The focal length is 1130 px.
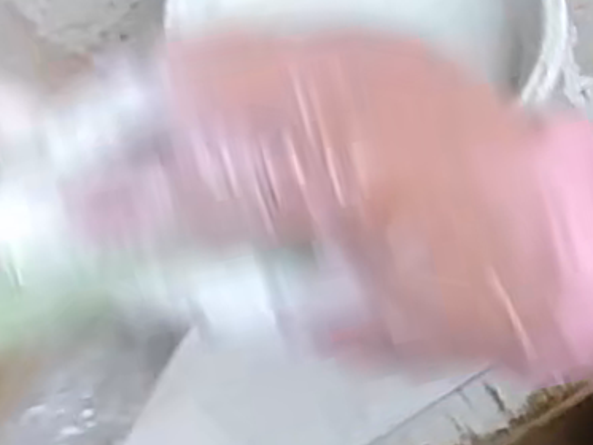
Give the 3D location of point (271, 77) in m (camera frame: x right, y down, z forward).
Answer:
(-0.005, -0.031, 0.236)

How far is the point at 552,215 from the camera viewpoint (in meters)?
0.247

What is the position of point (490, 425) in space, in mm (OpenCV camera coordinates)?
(107, 111, 621)

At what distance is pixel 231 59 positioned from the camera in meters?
0.238

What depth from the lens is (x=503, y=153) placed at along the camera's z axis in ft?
0.805

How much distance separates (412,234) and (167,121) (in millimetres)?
56

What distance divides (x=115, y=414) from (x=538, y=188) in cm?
11.6

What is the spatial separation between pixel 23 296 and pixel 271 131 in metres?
0.069

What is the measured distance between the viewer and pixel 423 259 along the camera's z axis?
236 mm

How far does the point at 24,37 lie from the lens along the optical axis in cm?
30.2

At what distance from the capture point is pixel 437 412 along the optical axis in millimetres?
627

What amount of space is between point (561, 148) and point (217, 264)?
8.4 cm

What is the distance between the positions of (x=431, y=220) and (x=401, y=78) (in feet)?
0.104

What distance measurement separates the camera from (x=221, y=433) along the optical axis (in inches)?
24.36

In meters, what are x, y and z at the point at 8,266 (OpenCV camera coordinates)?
(-0.062, 0.009, 0.249)

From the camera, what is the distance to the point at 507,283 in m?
0.245

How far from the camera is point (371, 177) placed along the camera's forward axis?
228mm
